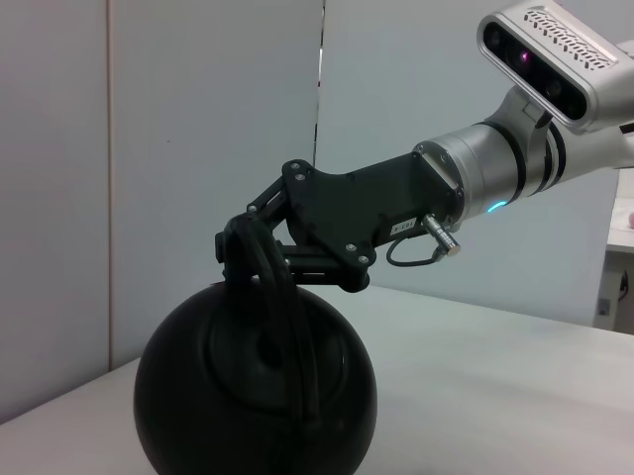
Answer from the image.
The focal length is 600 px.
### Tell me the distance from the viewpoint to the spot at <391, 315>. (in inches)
30 inches

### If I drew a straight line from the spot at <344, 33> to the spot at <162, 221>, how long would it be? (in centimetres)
41 centimetres

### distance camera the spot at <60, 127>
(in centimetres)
47 centimetres

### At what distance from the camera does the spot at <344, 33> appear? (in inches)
33 inches

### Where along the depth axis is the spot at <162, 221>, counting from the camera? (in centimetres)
59 centimetres

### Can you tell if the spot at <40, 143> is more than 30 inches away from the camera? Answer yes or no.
no

